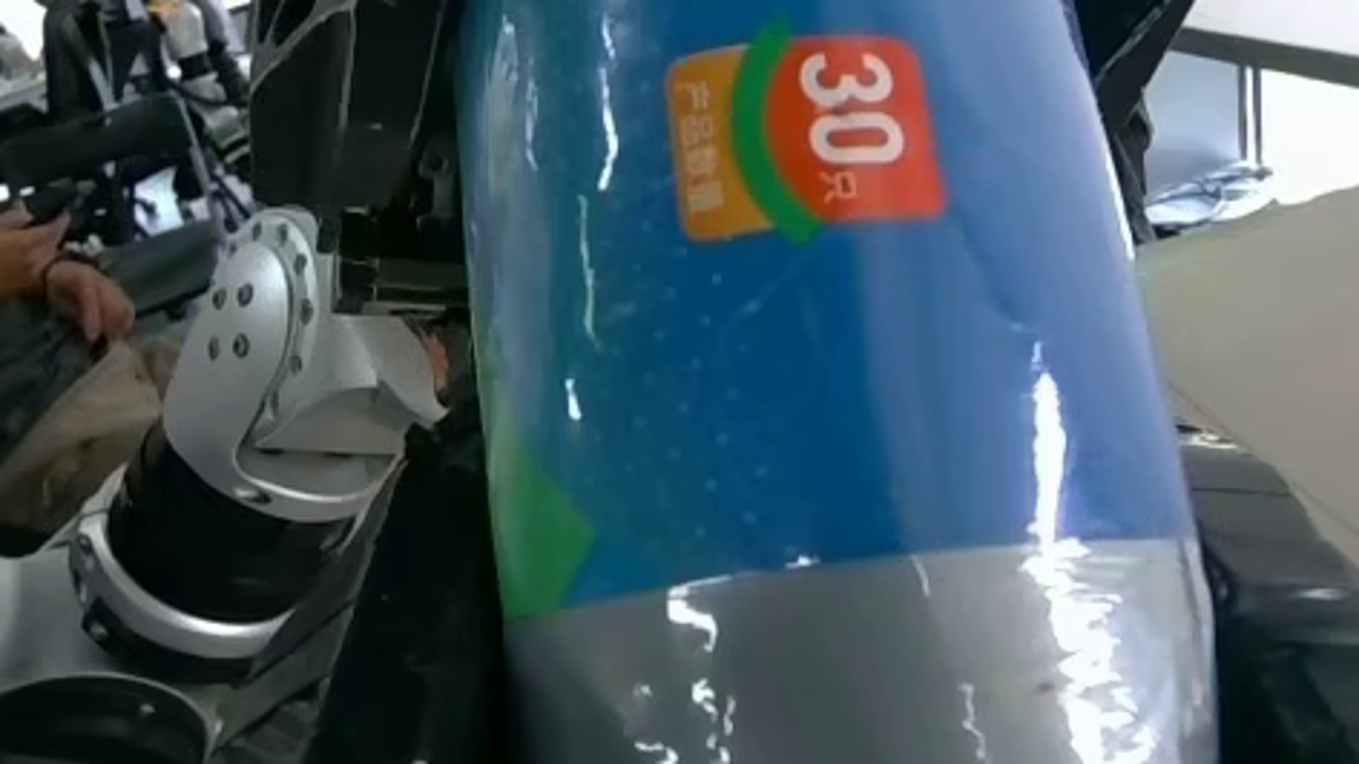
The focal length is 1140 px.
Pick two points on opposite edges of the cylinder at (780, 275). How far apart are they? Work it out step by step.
Real span ≈ 4.0 cm
Edge pixels: (476, 303), (1126, 244)
Span in the image = √((1126 - 476)² + (303 - 244)²) = 653 px
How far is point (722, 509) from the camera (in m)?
0.059
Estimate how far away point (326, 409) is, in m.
0.242
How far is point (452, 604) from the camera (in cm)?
6.4
